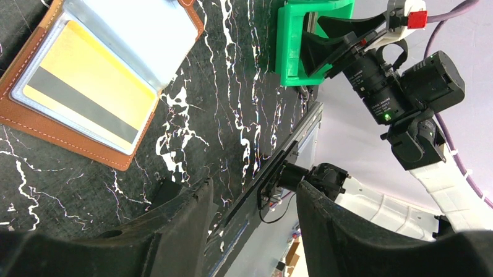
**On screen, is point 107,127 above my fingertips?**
Yes.

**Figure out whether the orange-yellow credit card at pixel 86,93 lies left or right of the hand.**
Left.

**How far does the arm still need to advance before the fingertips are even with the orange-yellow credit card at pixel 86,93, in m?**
Something like 0.062 metres.

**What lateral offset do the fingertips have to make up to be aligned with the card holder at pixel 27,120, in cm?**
Around 13.5 centimetres to the left.

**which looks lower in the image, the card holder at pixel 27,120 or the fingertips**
The fingertips are lower in the image.

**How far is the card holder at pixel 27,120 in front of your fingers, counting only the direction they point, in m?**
About 0.032 metres.

